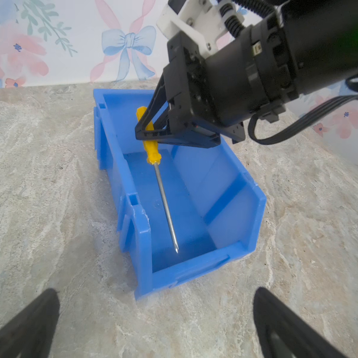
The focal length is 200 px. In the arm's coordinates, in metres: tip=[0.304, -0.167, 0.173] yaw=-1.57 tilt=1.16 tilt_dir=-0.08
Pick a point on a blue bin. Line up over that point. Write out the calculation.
Blue bin: pixel (224, 185)
Spot straight below the gripper: (125, 333)
Offset right in the picture: about 0.111 m
Offset up in the picture: about 0.146 m
Picture right, in the arm's axes = (cos(yaw), sin(yaw)) = (cos(-1.57), sin(-1.57)) = (0.001, -1.000)
Picture up, in the arm's axes = (-sin(yaw), cos(yaw)) = (1.000, 0.001)
Move = offset right * picture right + offset up * picture up = 0.111 * (0.001, -1.000) + 0.146 * (1.000, 0.001) = (0.146, -0.111) m
New position = tip + move = (0.304, -0.167) + (0.146, -0.111) = (0.450, -0.278) m
Length of the move = sqrt(0.146^2 + (-0.111)^2) = 0.183 m
Lined up before the move (within 0.02 m)? 0.183 >= 0.02, so no
